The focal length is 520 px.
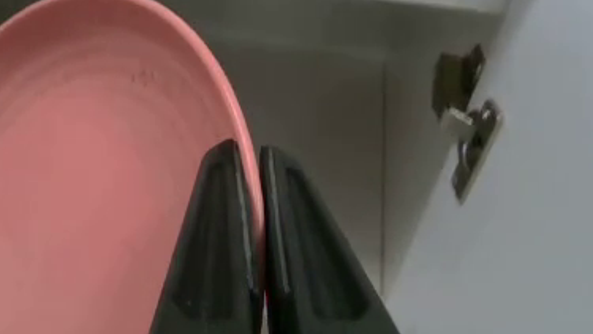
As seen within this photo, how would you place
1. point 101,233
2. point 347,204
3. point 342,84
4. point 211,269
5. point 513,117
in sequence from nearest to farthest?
point 211,269
point 101,233
point 513,117
point 347,204
point 342,84

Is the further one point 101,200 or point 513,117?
point 513,117

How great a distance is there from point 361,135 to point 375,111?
0.064m

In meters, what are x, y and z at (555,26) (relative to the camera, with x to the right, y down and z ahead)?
(0.099, -0.055, 0.221)

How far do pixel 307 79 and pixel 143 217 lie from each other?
67.6 cm

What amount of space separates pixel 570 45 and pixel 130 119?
16.4cm

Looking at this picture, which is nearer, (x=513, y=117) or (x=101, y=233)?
(x=101, y=233)

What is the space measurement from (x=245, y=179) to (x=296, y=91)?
0.680 meters

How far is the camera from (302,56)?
0.864 metres

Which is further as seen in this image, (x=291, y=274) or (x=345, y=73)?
(x=345, y=73)

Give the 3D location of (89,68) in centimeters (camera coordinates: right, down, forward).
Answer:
(-7.3, -3.5, 17.3)

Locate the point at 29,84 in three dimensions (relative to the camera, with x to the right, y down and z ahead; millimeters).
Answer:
(-101, -31, 183)

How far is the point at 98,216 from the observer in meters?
0.167

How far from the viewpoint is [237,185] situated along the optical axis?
0.115 meters

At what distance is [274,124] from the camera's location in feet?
2.351

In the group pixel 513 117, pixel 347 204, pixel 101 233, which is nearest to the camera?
pixel 101 233

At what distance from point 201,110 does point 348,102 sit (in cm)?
64.4

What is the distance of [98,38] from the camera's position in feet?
0.555

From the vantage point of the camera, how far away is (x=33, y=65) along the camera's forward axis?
18.0 cm

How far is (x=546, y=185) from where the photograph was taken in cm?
21.2

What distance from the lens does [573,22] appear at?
211 millimetres

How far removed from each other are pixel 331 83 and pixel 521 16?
571mm

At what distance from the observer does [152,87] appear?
6.36 inches
